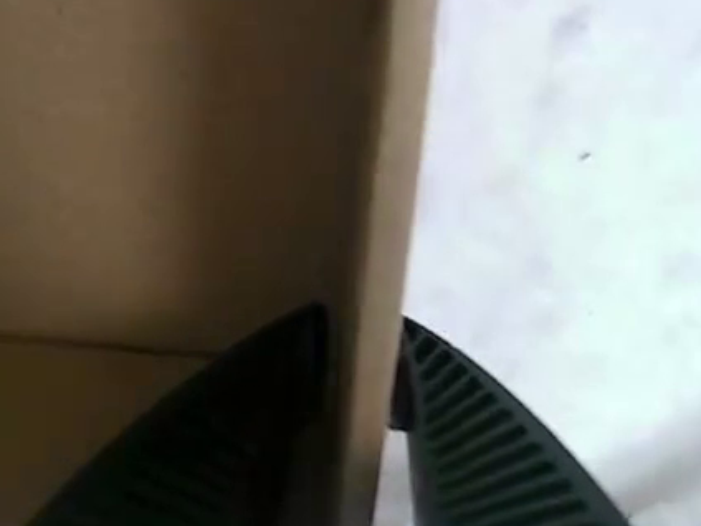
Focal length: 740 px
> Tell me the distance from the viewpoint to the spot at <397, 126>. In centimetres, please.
9.0
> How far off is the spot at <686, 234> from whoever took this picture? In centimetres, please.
13.5
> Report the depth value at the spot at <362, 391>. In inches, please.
4.0
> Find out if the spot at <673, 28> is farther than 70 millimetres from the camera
Yes
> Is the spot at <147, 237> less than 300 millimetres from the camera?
Yes
